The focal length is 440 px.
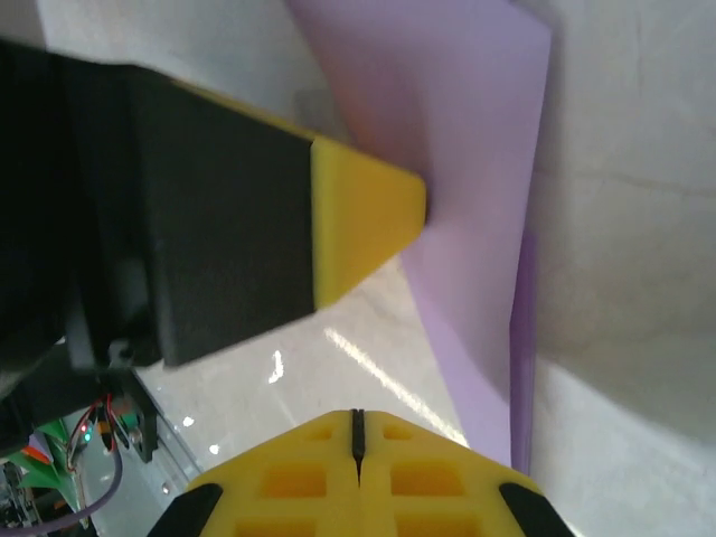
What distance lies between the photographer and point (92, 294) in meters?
0.091

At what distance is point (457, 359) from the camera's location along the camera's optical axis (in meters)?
0.122

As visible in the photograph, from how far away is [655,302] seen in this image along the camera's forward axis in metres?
0.084

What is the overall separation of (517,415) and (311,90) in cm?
11.0

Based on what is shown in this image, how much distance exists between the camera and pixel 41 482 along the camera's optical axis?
2.369 ft

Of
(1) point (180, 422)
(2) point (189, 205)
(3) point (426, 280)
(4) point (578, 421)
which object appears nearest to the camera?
(2) point (189, 205)

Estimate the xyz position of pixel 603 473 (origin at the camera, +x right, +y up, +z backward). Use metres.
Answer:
(0.058, -0.047, -0.100)

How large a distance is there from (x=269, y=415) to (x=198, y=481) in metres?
0.149

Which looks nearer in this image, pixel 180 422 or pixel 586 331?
pixel 586 331

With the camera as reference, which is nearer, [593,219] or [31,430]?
[593,219]

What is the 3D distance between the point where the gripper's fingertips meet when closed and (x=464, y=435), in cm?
4.8

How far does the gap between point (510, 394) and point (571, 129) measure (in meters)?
0.065

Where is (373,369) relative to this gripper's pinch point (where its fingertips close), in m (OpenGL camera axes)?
(0.005, 0.002, -0.055)

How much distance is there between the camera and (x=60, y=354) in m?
0.353

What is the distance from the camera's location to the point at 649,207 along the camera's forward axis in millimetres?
81

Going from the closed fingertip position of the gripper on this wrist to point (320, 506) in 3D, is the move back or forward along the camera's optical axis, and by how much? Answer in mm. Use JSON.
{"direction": "back", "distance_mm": 34}

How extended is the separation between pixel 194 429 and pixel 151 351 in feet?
0.711

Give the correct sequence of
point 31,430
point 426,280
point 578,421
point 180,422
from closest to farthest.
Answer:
point 578,421 < point 426,280 < point 180,422 < point 31,430

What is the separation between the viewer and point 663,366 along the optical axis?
86mm

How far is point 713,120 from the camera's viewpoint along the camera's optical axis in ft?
0.236

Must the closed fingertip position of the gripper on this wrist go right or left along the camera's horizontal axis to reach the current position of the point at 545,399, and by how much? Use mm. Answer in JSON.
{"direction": "right", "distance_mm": 45}

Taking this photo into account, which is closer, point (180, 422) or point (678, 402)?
point (678, 402)

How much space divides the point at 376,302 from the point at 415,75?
6.6 cm

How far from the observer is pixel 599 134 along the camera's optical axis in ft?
0.275

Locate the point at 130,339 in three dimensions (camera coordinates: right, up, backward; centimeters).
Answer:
(-4.9, -1.5, -9.7)

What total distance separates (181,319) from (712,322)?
100 mm

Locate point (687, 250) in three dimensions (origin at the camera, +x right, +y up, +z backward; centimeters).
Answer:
(6.1, 0.4, -7.9)
